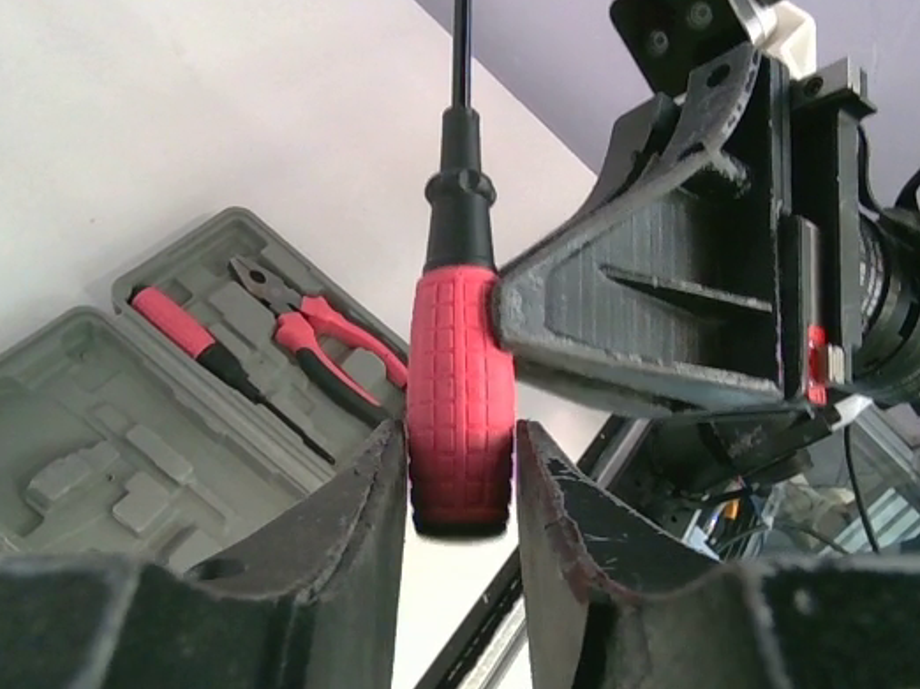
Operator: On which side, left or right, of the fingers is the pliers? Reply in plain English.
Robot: With the gripper as reference, the pliers sit to the left.
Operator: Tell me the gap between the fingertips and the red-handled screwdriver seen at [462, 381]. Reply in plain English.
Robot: Right now, the red-handled screwdriver seen at [462, 381] is 2.0 cm from the gripper tips.
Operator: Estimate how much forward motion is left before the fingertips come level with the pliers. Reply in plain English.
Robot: Along where the gripper points, the separation between its tips and the pliers is 24.0 cm.
